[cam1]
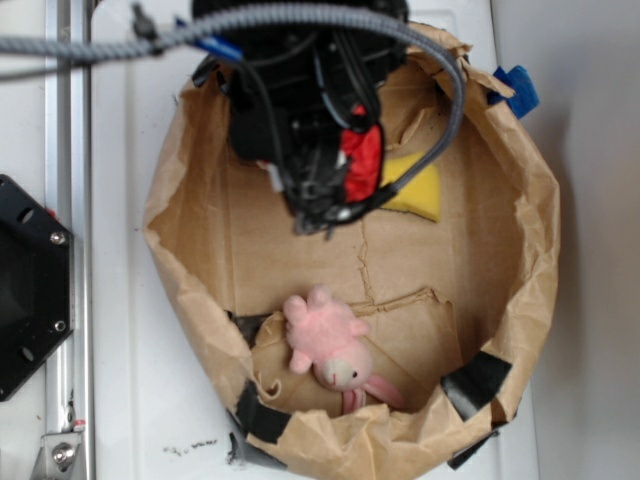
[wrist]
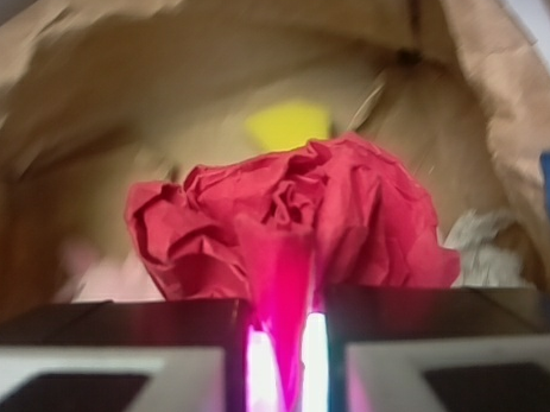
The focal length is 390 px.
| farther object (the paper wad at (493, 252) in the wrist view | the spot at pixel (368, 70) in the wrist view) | spot at pixel (368, 70) in the wrist view |
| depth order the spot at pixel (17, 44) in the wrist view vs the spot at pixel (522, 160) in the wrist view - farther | spot at pixel (17, 44) in the wrist view |
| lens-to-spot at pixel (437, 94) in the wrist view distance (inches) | 7.7 |
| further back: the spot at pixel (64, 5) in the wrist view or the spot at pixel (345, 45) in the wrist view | spot at pixel (345, 45) in the wrist view |
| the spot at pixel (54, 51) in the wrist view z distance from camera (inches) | 5.4 |
